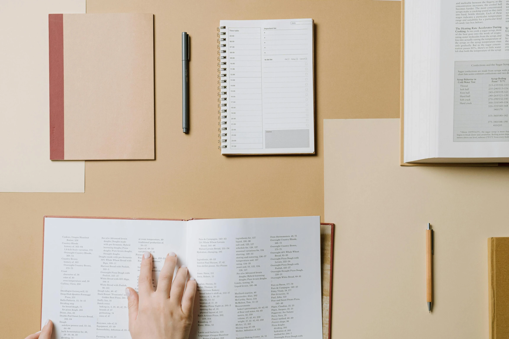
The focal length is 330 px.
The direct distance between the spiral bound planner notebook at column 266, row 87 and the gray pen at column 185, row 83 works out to 5 inches.
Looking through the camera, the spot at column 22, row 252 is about 19 inches away.
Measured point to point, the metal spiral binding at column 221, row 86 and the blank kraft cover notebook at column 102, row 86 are 7 inches apart.
